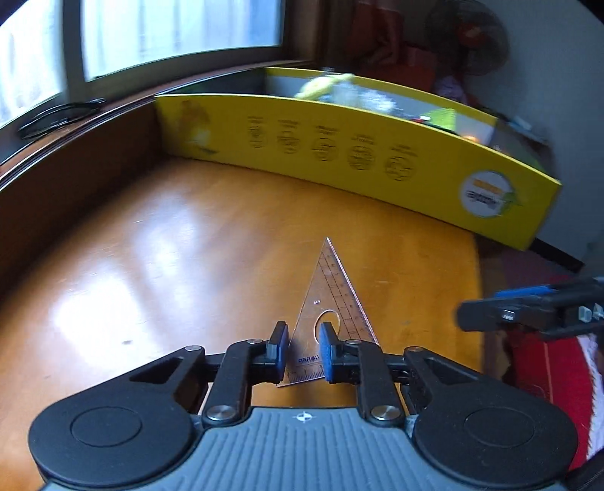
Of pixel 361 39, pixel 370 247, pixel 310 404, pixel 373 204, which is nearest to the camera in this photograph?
pixel 310 404

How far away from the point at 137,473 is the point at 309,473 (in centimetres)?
3.3

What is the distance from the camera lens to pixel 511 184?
0.24 meters

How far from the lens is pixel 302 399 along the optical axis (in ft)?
0.51

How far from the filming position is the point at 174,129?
0.35m

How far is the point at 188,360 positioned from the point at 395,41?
4.245 ft

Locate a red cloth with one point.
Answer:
[547,378]

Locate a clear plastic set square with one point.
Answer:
(332, 302)

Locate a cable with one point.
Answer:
[57,117]

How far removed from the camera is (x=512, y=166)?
0.22 meters

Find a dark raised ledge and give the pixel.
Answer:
[76, 151]

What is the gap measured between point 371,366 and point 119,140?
1.264 feet

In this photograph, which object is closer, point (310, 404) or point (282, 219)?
point (310, 404)

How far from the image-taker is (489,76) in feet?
3.39

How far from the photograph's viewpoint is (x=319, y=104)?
26.2 centimetres

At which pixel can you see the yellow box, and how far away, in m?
(362, 159), 0.291 m

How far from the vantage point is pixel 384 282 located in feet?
0.77

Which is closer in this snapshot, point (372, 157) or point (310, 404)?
point (310, 404)

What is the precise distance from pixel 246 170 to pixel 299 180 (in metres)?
0.08

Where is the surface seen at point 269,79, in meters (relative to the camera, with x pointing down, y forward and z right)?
(-0.416, 0.556, -0.084)

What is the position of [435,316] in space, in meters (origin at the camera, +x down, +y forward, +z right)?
(0.047, 0.210, 0.105)

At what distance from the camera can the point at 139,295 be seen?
0.21m
